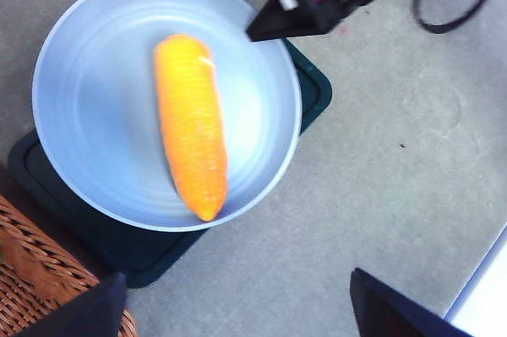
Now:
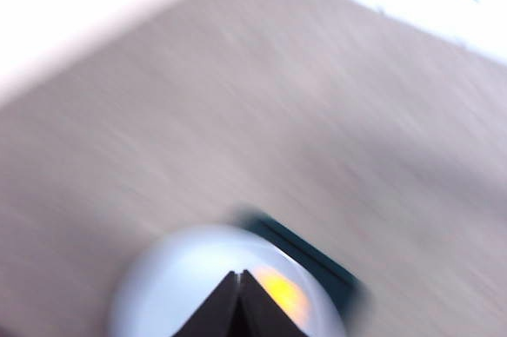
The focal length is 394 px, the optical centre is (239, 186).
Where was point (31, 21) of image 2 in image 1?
out of view
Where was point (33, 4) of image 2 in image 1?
out of view
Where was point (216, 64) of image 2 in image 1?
out of view
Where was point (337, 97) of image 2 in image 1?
out of view
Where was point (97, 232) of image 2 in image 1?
out of view
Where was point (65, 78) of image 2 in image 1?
out of view
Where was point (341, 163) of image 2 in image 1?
out of view
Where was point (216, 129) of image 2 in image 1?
out of view
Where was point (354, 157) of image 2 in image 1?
out of view
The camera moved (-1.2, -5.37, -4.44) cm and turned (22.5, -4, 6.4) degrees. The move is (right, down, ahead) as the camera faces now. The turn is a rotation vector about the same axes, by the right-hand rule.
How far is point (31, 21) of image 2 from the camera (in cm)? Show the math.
Same point in image 1: out of view, so can't triangulate
Depth ~ 58.3 cm
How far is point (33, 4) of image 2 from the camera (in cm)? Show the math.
Same point in image 1: out of view, so can't triangulate
Depth ~ 57.2 cm
